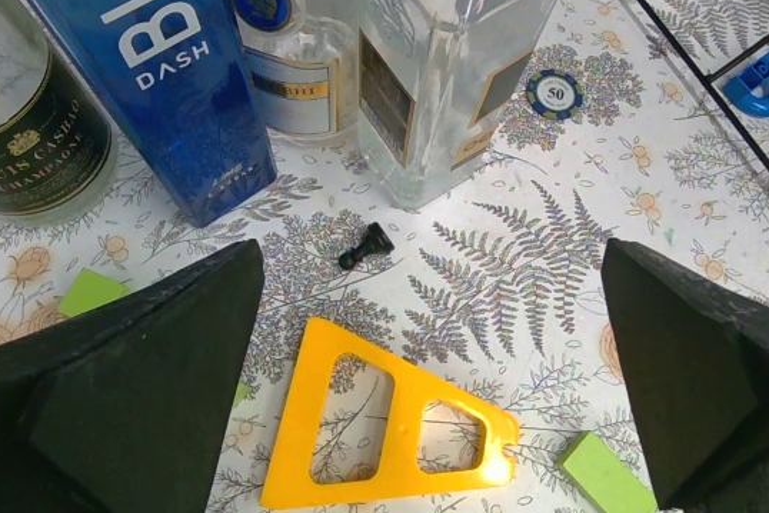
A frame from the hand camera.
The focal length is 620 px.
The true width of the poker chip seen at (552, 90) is 4 centimetres.
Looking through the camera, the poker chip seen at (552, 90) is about 43 centimetres away.
